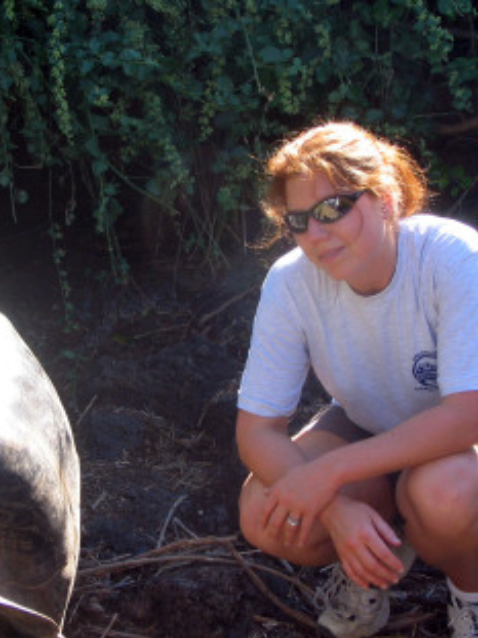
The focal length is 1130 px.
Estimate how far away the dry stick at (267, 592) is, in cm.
272.8
